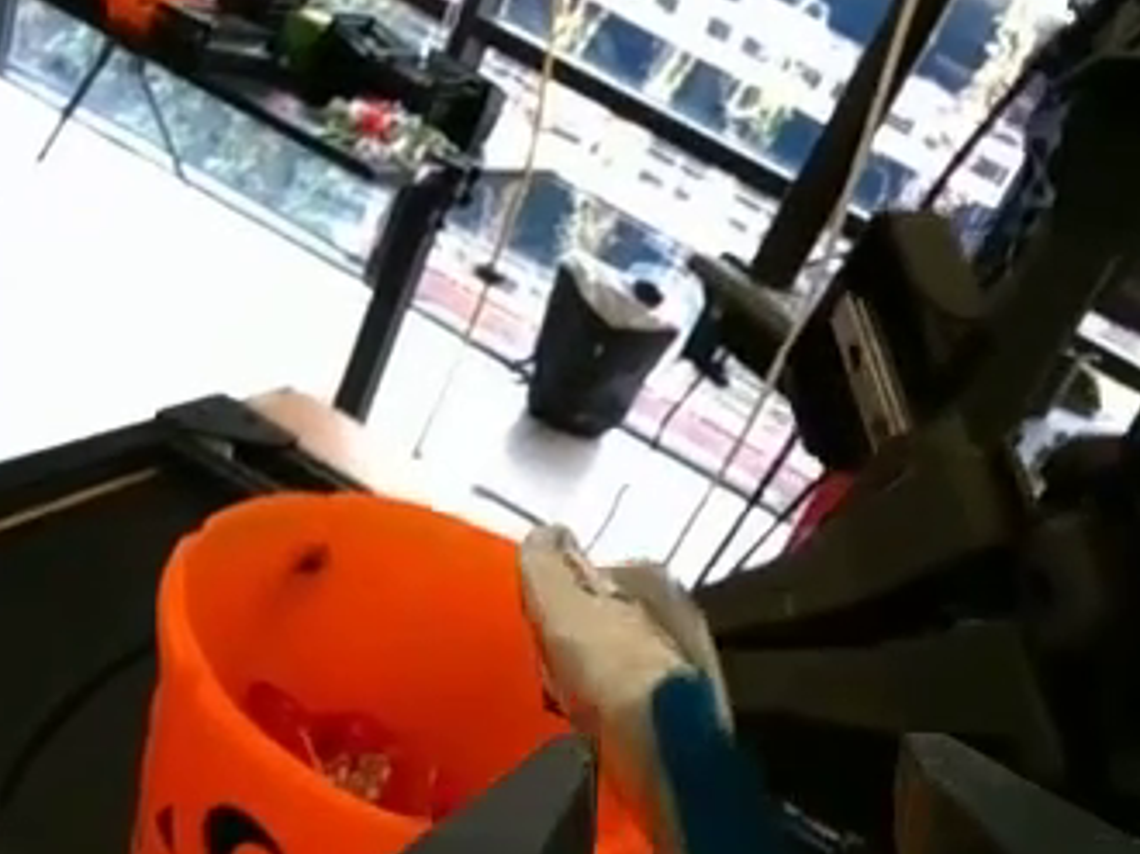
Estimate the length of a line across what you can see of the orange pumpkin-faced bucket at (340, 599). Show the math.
Physical size: about 16.1 cm
Edges: (138, 814), (503, 540)
Size in the image = sqrt((503 - 138)^2 + (814 - 540)^2) = 456 px
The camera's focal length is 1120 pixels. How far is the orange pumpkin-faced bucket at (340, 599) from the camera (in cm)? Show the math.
Depth = focal length * physical size / size in the image = 1120 * 16.1 / 456 = 39.5 cm
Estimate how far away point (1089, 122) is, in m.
0.401
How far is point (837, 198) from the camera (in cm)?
100.1
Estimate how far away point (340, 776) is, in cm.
43.3
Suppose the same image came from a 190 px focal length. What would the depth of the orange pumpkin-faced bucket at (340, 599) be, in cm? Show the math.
Depth = focal length * physical size / size in the image = 190 * 16.1 / 456 = 6.7 cm
